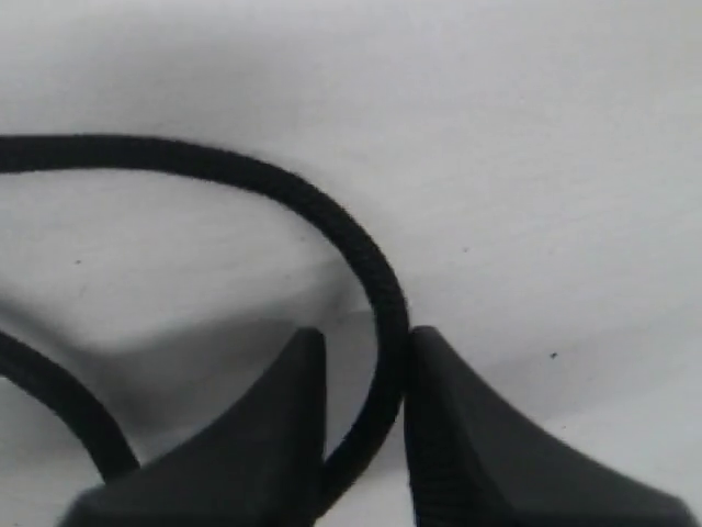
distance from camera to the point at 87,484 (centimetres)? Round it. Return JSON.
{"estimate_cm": 13}
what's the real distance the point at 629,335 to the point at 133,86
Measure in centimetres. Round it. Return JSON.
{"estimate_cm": 14}
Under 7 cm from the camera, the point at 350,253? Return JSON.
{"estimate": false}
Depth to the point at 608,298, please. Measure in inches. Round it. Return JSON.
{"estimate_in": 6}
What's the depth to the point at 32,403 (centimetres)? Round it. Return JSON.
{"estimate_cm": 12}
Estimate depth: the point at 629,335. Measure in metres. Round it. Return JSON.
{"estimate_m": 0.15}
